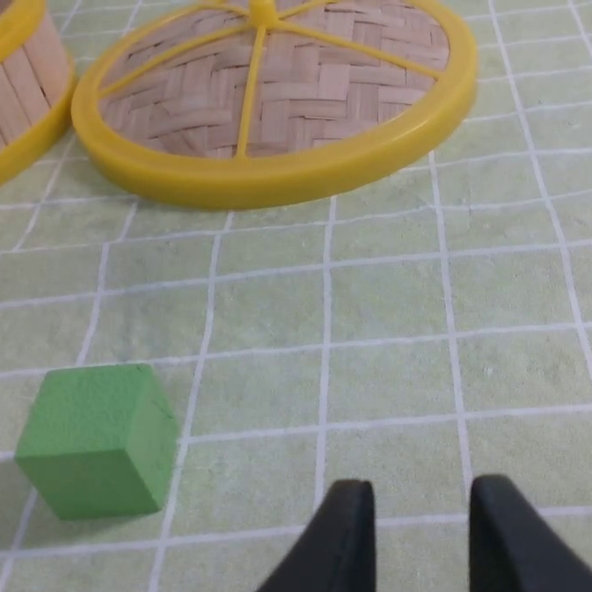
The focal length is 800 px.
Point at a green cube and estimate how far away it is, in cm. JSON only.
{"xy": [97, 441], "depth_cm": 23.7}
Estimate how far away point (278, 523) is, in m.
0.250
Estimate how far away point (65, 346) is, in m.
0.319
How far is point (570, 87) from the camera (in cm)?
42.4
